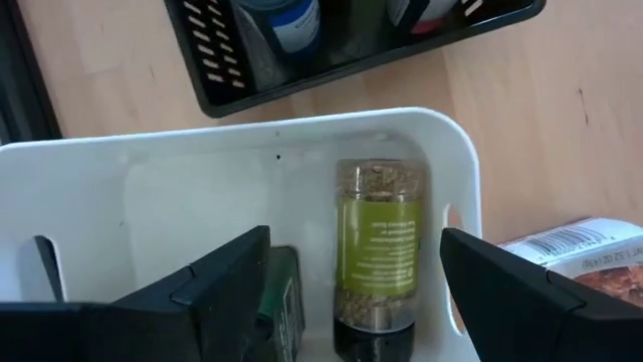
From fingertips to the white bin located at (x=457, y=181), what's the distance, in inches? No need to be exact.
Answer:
about 2 in
